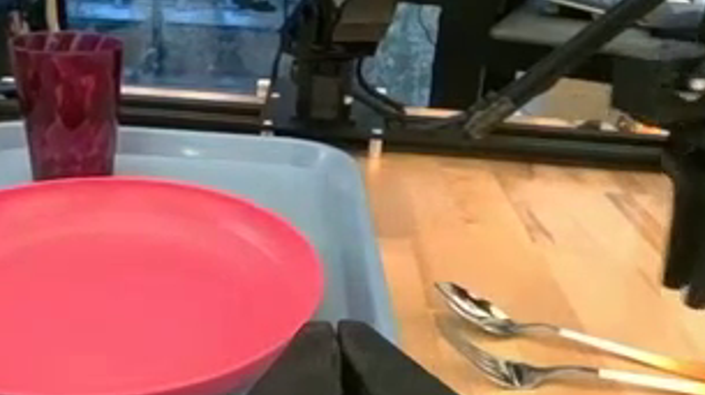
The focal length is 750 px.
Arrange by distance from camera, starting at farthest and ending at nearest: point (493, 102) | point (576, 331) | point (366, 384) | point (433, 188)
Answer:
point (493, 102), point (433, 188), point (576, 331), point (366, 384)

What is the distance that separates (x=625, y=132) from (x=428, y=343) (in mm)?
507

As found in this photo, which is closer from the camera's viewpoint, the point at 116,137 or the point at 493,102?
the point at 116,137

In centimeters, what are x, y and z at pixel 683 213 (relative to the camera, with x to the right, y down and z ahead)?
(17.7, 0.9, 42.8)

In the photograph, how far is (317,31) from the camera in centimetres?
72.6

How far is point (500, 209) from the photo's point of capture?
67.5cm

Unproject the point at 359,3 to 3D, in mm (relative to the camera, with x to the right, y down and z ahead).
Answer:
(4, -175, 687)

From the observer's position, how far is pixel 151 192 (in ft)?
1.81

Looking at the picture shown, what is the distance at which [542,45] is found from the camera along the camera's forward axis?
1.17 meters

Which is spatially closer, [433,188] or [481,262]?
[481,262]

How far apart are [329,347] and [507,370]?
359mm

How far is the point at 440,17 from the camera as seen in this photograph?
1.27m

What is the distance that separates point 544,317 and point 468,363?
8.5cm

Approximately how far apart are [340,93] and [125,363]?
1.407ft

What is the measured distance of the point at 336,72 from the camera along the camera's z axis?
2.440ft

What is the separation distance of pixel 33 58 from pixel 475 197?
1.306 ft

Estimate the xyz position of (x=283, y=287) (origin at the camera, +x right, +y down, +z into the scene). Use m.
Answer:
(-0.045, 0.057, 0.467)

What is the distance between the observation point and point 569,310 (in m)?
0.52

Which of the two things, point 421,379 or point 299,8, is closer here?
point 421,379

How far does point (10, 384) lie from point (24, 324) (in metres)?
0.06

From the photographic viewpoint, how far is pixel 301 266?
0.47 m

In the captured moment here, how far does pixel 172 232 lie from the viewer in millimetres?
536

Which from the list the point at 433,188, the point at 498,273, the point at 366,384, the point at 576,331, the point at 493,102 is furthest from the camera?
the point at 493,102
